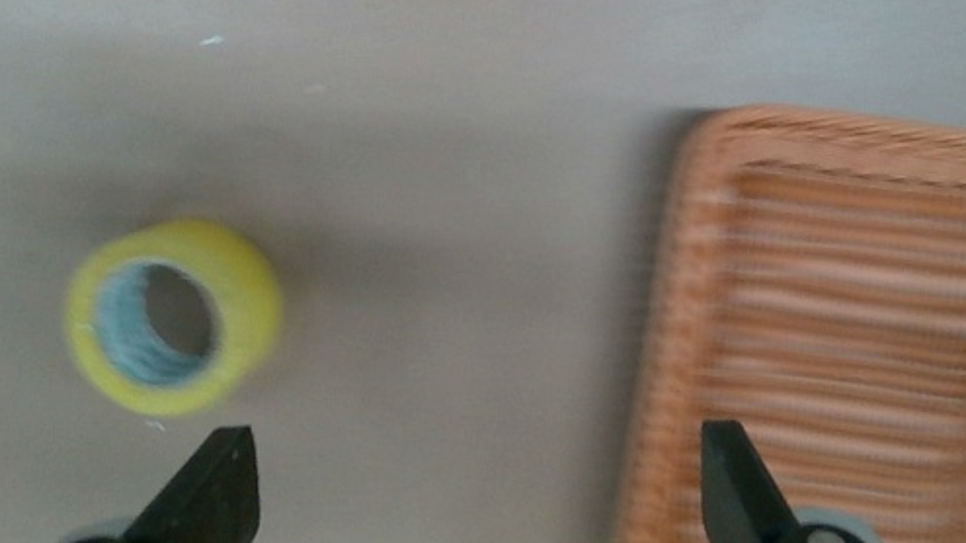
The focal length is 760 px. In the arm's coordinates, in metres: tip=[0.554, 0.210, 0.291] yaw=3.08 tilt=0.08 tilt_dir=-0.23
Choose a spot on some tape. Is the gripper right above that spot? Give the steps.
Tape: at (123, 358)
Going straight down, the gripper lands at: (544, 209)
Offset right in the image ≈ -0.252 m
Offset up in the image ≈ -0.086 m
Image right, in the arm's axes = (cos(yaw), sin(yaw)) = (cos(3.08), sin(3.08)) = (-0.998, 0.062)
Image up, in the arm's axes = (-sin(yaw), cos(yaw)) = (-0.062, -0.998)
Move = offset right × image right + offset up × image up = -0.252 × (-0.998, 0.062) + (-0.086) × (-0.062, -0.998) = (0.257, 0.070) m
Goal = tip + move = (0.554, 0.210) + (0.257, 0.070) = (0.811, 0.280) m
Length of the move = √(0.257² + 0.070²) = 0.266 m
Lined up (within 0.02 m)? 0.266 ≥ 0.02, so no
